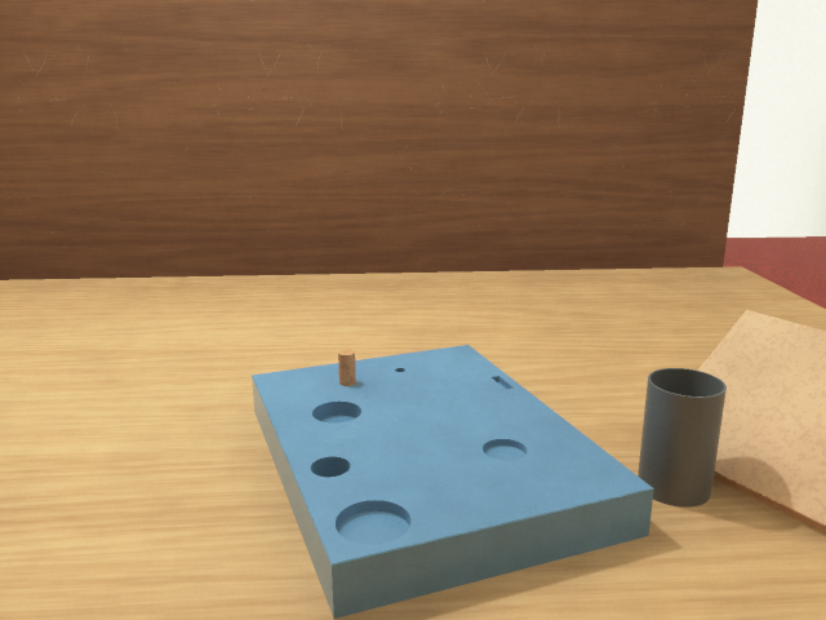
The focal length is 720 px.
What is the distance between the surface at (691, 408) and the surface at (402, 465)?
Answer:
0.150 m
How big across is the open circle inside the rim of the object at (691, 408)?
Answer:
0.037 m
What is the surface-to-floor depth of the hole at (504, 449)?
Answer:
0.004 m
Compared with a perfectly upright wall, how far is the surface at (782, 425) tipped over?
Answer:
55 deg
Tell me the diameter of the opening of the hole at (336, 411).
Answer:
0.030 m
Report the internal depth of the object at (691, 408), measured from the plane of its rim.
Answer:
0.059 m
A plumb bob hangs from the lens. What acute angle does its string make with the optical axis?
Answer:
72 deg
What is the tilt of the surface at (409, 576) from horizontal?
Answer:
90 deg
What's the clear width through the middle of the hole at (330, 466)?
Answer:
0.021 m
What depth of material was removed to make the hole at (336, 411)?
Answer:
0.010 m
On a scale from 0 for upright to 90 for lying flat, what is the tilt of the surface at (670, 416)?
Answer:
0 deg
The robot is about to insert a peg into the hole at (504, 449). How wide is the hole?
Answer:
0.024 m
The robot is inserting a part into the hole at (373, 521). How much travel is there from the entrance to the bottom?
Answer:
0.006 m
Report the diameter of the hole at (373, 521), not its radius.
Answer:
0.034 m
